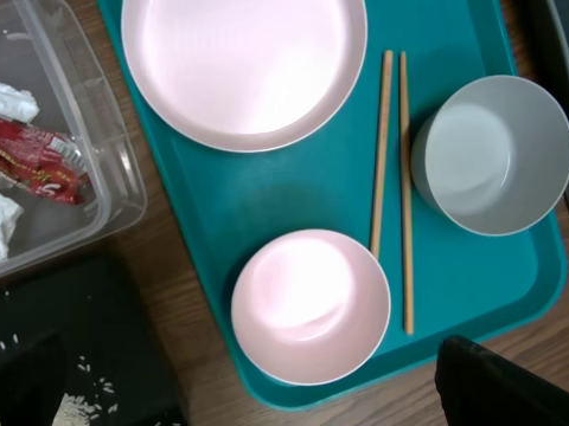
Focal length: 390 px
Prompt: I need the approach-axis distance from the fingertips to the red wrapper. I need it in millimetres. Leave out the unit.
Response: 198

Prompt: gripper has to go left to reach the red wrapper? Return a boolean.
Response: True

